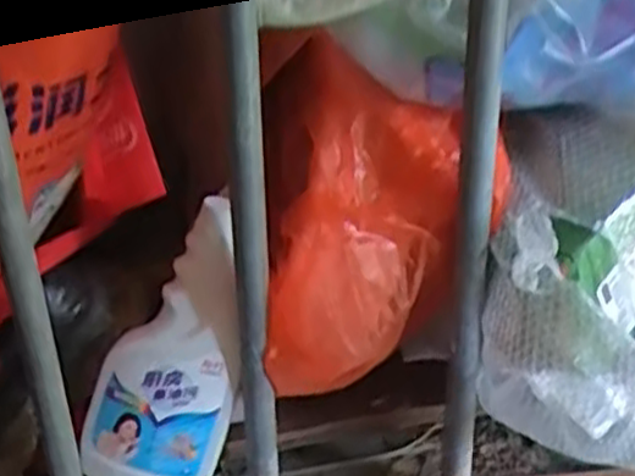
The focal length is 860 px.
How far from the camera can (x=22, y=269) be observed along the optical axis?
1.710 ft

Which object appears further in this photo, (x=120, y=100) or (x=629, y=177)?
(x=120, y=100)

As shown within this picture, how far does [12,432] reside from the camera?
61.9 cm

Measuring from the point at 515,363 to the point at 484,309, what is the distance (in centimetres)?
5.5

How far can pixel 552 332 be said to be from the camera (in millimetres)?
493

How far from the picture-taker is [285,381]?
574mm

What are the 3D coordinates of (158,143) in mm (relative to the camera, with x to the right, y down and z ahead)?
(-120, -71, 647)

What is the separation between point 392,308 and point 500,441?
0.696 feet

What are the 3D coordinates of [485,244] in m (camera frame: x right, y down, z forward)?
(0.105, 0.004, 0.539)

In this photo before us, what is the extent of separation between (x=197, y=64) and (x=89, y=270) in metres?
0.172

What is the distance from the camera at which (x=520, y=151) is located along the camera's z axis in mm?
578

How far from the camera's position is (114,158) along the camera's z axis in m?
0.638

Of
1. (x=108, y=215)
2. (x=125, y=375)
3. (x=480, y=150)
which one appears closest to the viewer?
(x=480, y=150)

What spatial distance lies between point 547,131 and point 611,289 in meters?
0.111

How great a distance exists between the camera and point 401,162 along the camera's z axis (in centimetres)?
55.2

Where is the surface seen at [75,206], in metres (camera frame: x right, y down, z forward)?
(-0.172, -0.022, 0.608)

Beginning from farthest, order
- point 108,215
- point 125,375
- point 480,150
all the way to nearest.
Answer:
point 108,215 → point 125,375 → point 480,150

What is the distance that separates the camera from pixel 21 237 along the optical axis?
0.501m

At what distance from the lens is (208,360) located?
1.890 ft

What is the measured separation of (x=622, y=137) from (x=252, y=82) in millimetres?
240

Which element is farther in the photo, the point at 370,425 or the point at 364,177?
the point at 370,425

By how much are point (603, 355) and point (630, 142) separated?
0.144 meters

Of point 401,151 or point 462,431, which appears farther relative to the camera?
point 462,431
